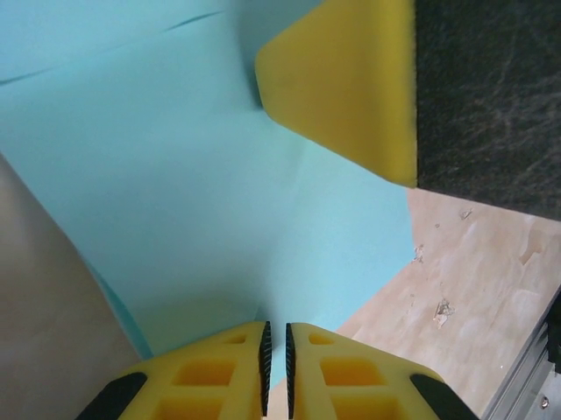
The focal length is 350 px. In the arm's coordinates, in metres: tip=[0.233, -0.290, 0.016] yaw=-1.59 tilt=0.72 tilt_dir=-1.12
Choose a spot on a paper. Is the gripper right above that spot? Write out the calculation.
Paper: pixel (216, 220)
Where the gripper would land: (270, 333)
Offset right in the picture ≈ -0.016 m
Offset up in the picture ≈ 0.034 m
Picture right, in the arm's axes = (cos(yaw), sin(yaw)) = (cos(-1.59), sin(-1.59)) = (-0.019, -1.000)
Picture up, in the arm's axes = (-sin(yaw), cos(yaw)) = (1.000, -0.019)
Move = offset right · picture right + offset up · picture up = -0.016 · (-0.019, -1.000) + 0.034 · (1.000, -0.019) = (0.034, 0.015) m
Target = tip + move = (0.233, -0.290) + (0.034, 0.015) = (0.267, -0.275) m
Length of the move = √(0.034² + 0.015²) = 0.037 m
Lined up (within 0.02 m)? 0.037 ≥ 0.02, so no
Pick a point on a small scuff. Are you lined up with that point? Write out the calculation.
Small scuff: pixel (444, 311)
Where the gripper would land: (270, 333)
Offset right in the picture ≈ 0.099 m
Offset up in the picture ≈ -0.020 m (as if seen from straight overhead; perspective puts the point's pixel above the landing spot)
Picture right, in the arm's axes = (cos(yaw), sin(yaw)) = (cos(-1.59), sin(-1.59)) = (-0.019, -1.000)
Picture up, in the arm's axes = (-sin(yaw), cos(yaw)) = (1.000, -0.019)
Move = offset right · picture right + offset up · picture up = 0.099 · (-0.019, -1.000) + (-0.020) · (1.000, -0.019) = (-0.022, -0.099) m
Target = tip + move = (0.233, -0.290) + (-0.022, -0.099) = (0.211, -0.389) m
Length of the move = √((-0.022)² + (-0.099)²) = 0.101 m
Lined up (within 0.02 m)? 0.101 ≥ 0.02, so no
